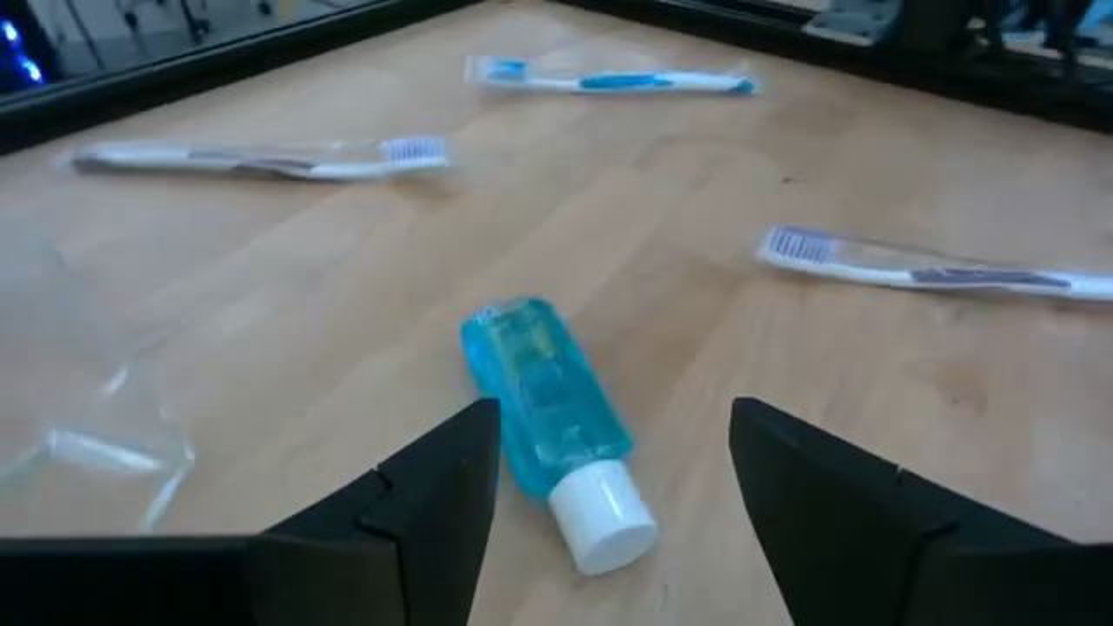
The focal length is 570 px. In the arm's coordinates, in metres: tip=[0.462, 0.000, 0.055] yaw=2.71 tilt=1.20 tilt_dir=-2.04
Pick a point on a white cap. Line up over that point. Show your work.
White cap: at (604, 519)
Spot straight below the gripper: (588, 522)
Error right in the picture ~ 0.004 m
Error up in the picture ~ 0.001 m
Picture right, in the arm's axes = (cos(yaw), sin(yaw)) = (cos(2.71), sin(2.71)) = (-0.908, 0.418)
Picture up, in the arm's axes = (-sin(yaw), cos(yaw)) = (-0.418, -0.908)
Move = error right * picture right + error up * picture up = 0.004 * (-0.908, 0.418) + 0.001 * (-0.418, -0.908) = (-0.004, 0.001) m
Goal = tip + move = (0.462, 0.000) + (-0.004, 0.001) = (0.458, 0.001) m
Length of the move = sqrt((-0.004)**2 + 0.001**2) = 0.004 m
Lined up to begin with (within 0.02 m)? 0.004 < 0.02, so yes
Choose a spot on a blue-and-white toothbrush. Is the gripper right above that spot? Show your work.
Blue-and-white toothbrush: at (496, 72)
Spot straight below the gripper: (588, 522)
Error right in the picture ~ -0.050 m
Error up in the picture ~ 0.309 m
Picture right, in the arm's axes = (cos(yaw), sin(yaw)) = (cos(2.71), sin(2.71)) = (-0.908, 0.418)
Picture up, in the arm's axes = (-sin(yaw), cos(yaw)) = (-0.418, -0.908)
Move = error right * picture right + error up * picture up = -0.050 * (-0.908, 0.418) + 0.309 * (-0.418, -0.908) = (-0.084, -0.301) m
Goal = tip + move = (0.462, 0.000) + (-0.084, -0.301) = (0.378, -0.301) m
Length of the move = sqrt((-0.084)**2 + (-0.301)**2) = 0.313 m
Lined up (within 0.02 m)? 0.313 >= 0.02, so no
